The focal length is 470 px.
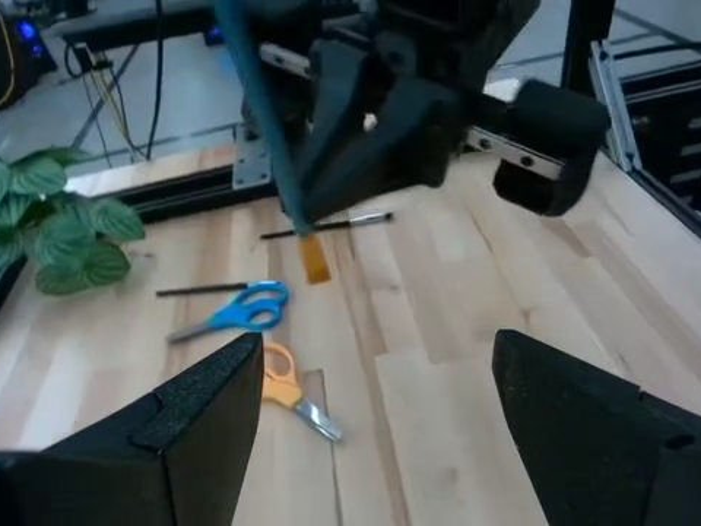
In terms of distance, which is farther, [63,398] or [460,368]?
[63,398]

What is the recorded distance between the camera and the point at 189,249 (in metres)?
0.548

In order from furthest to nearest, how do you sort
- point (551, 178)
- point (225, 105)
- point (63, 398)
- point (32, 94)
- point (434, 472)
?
point (32, 94) → point (225, 105) → point (63, 398) → point (434, 472) → point (551, 178)

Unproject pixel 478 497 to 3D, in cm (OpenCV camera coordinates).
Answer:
(8.2, 15.1, 30.4)

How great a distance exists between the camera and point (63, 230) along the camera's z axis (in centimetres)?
48.3

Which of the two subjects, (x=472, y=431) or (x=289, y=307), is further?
(x=289, y=307)

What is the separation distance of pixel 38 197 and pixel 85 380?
20.7 cm

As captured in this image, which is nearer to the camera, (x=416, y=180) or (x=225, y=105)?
(x=416, y=180)

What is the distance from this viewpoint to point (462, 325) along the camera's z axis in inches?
16.11

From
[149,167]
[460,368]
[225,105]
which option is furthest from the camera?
[225,105]

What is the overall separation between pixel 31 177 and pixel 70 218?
5.8 centimetres

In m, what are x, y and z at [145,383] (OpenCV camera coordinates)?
(-0.183, 0.107, 0.413)

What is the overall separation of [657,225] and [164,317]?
492mm

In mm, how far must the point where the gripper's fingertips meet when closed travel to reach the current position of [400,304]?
330

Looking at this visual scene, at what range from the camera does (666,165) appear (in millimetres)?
653

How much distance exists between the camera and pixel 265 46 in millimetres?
255

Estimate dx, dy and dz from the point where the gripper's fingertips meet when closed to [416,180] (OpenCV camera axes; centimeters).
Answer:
(2.6, -6.1, 12.6)

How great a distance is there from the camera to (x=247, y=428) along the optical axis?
0.296ft

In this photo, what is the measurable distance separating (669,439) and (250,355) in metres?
0.067

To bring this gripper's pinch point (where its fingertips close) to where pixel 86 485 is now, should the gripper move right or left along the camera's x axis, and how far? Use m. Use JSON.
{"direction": "left", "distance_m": 0.031}

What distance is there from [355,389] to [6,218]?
0.398 m

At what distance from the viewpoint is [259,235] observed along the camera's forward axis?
54.7cm

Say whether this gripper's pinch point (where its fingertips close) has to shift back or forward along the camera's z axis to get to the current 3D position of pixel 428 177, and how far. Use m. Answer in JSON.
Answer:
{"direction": "forward", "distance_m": 0.124}

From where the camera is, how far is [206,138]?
106.74 inches

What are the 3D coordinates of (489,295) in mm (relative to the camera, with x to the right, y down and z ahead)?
(125, 30, 428)

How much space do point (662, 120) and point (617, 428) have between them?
0.684 metres

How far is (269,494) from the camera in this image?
1.066 ft
